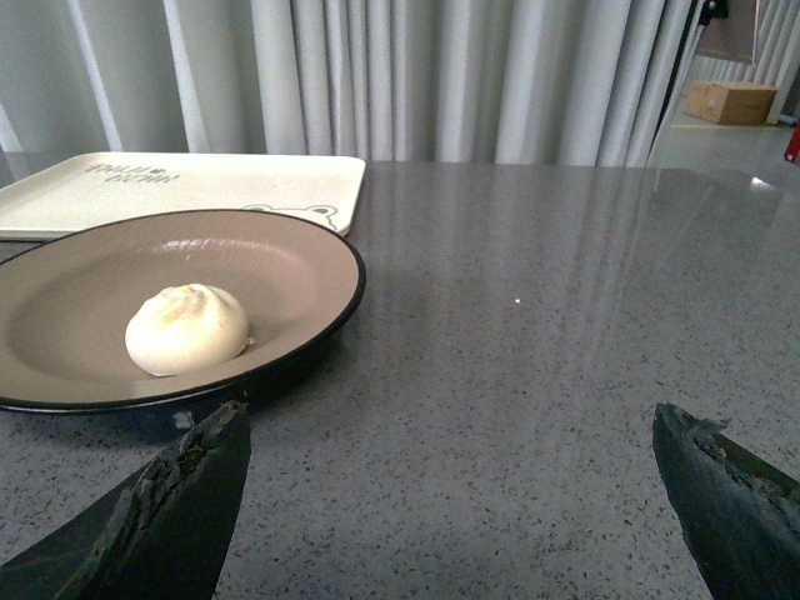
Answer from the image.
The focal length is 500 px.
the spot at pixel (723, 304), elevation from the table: 0mm.
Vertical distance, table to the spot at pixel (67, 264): 41mm.
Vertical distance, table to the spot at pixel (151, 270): 27mm.
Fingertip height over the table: 113mm.
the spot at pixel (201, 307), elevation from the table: 59mm.
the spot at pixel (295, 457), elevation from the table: 0mm.
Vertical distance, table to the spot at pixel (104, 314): 22mm.
